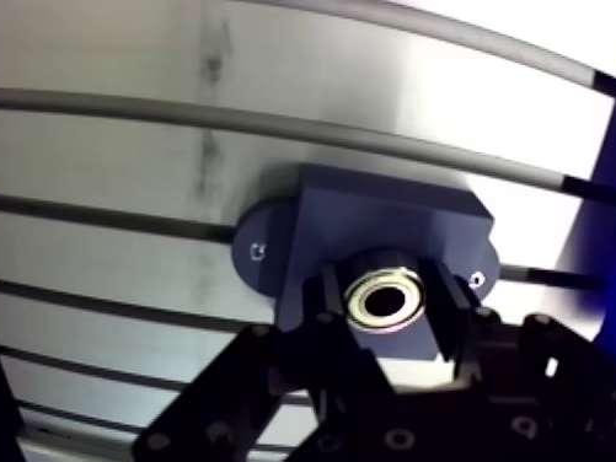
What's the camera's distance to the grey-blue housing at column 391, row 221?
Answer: 17.0 centimetres.
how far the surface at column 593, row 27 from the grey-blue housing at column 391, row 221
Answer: 12.0 centimetres.
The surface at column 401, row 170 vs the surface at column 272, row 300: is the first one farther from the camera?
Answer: No.
